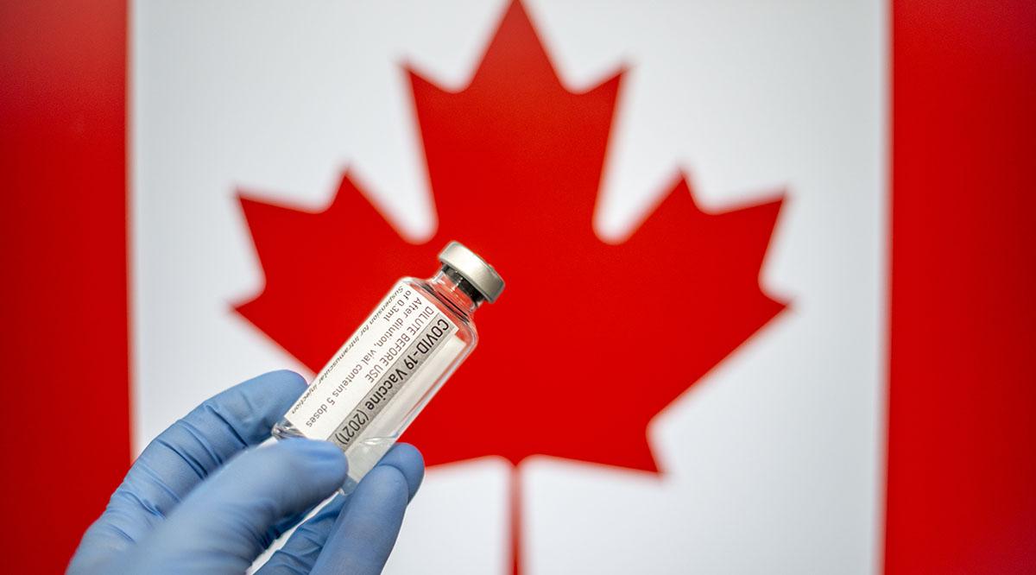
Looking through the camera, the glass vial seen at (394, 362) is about 11.6 centimetres away.
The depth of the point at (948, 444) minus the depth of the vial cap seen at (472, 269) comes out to 4.6 centimetres.
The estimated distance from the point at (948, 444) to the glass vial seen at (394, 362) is 14.1 centimetres.
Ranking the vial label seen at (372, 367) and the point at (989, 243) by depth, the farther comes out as the point at (989, 243).
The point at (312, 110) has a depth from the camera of 16.0 centimetres.
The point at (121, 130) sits 16.1 centimetres from the camera.
